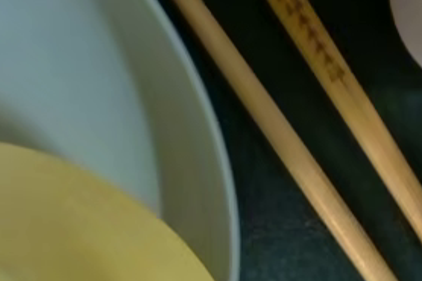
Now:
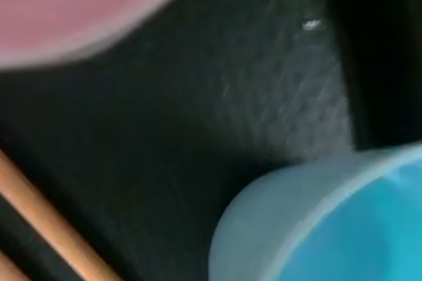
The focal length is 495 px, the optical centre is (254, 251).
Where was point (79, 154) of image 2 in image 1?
out of view
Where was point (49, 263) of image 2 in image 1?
out of view
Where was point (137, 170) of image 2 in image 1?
out of view
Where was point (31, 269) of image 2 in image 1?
out of view
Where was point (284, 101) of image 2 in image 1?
out of view
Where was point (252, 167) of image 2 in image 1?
out of view
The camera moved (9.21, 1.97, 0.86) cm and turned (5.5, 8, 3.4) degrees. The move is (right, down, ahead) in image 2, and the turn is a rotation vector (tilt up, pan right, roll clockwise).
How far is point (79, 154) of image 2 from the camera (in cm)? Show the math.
In image 1: out of view, so can't triangulate
Estimated depth ~ 14.2 cm
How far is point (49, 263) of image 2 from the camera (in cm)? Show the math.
In image 1: out of view, so can't triangulate
Estimated depth ~ 14.7 cm
